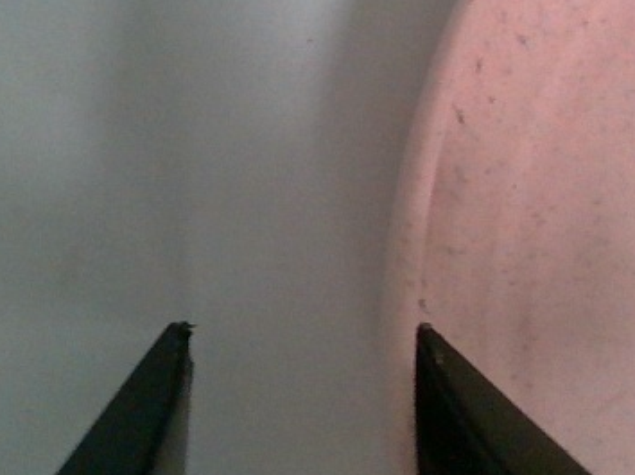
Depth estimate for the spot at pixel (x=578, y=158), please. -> The depth is 127 mm.
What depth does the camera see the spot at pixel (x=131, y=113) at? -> Looks like 103 mm.
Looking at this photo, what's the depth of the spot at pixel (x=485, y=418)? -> 83 mm or so.
